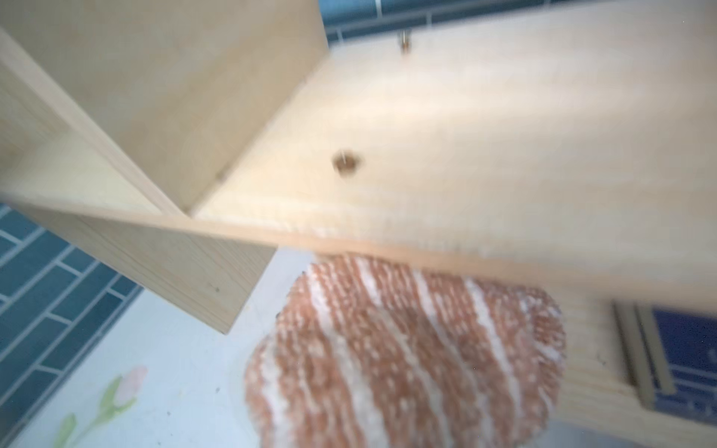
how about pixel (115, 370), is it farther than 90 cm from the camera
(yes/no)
no

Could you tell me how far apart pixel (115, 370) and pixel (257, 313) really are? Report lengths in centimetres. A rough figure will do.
Roughly 21 cm in a straight line.

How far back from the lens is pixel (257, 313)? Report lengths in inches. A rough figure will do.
Its depth is about 14 in.

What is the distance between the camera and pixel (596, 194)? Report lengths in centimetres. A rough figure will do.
Roughly 6 cm.

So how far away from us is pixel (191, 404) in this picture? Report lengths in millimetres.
304 mm.

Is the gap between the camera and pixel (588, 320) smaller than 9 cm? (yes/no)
no

